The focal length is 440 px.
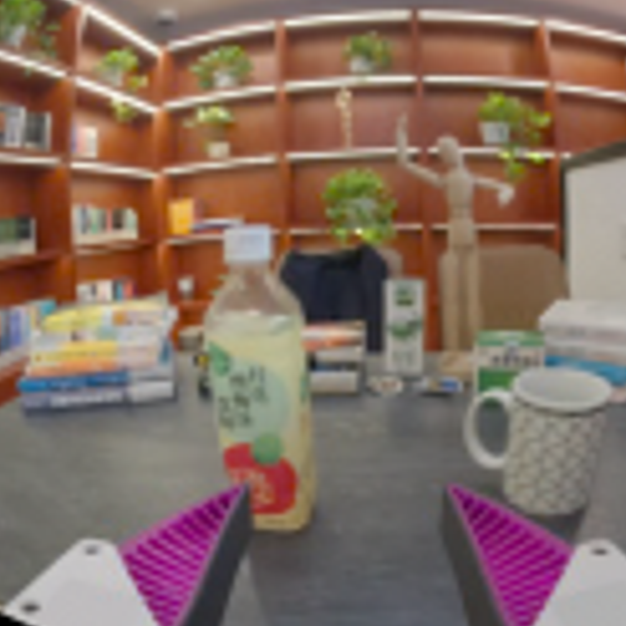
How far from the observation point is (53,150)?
1868mm

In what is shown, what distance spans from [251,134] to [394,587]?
108.29 inches

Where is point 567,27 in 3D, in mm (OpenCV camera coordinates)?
(1534, -1779, 1970)

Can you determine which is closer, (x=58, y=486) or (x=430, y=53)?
(x=58, y=486)

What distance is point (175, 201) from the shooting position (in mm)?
2824

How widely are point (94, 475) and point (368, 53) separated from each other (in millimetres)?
2553

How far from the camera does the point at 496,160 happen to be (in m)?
2.339

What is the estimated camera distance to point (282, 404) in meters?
0.281

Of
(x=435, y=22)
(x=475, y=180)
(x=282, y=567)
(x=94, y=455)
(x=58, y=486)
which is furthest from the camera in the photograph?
(x=435, y=22)

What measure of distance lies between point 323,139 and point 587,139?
1652 mm

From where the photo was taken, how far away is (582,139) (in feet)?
7.206

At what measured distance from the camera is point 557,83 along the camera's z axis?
207.2 centimetres

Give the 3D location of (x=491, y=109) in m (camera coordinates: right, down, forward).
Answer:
(0.943, -1.104, 2.080)

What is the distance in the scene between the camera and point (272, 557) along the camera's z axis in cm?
27.2

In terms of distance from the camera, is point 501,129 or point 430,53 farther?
point 430,53

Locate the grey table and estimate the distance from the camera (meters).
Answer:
(358, 613), 0.215 meters

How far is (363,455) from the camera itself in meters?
0.408

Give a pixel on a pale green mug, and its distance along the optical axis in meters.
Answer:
(552, 430), 0.262 meters

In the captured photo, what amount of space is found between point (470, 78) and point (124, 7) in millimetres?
2188

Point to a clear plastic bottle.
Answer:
(257, 394)
